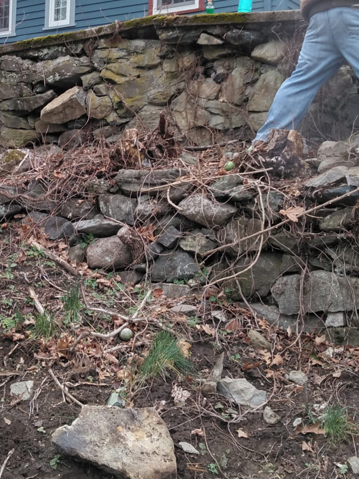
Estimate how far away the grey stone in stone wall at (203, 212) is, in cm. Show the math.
Edges: (180, 202), (230, 219)
Physical size ~ 33.7 cm
Size in pixels = sqrt((230 - 180)**2 + (219 - 202)**2) = 53 px
Focal length ~ 620 px
Distance from the camera = focal length * physical size / size in pixels = 620 * 33.7 / 53 = 394.2 cm
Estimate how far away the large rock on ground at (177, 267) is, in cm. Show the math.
Edges: (150, 269), (198, 264)
Physical size ~ 31.0 cm
Size in pixels = sqrt((198 - 150)**2 + (269 - 264)**2) = 48 px
Distance from the camera = focal length * physical size / size in pixels = 620 * 31.0 / 48 = 400.4 cm
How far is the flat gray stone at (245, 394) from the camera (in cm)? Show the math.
Edges: (218, 380), (265, 402)
Physical size ~ 24.9 cm
Size in pixels = sqrt((265 - 218)**2 + (402 - 380)**2) = 52 px
Distance from the camera = focal length * physical size / size in pixels = 620 * 24.9 / 52 = 296.9 cm
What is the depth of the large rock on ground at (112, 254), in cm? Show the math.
Edges: (86, 253), (131, 253)
Physical size ~ 30.0 cm
Size in pixels = 131 - 86 = 45 px
Distance from the camera = focal length * physical size / size in pixels = 620 * 30.0 / 45 = 413.3 cm
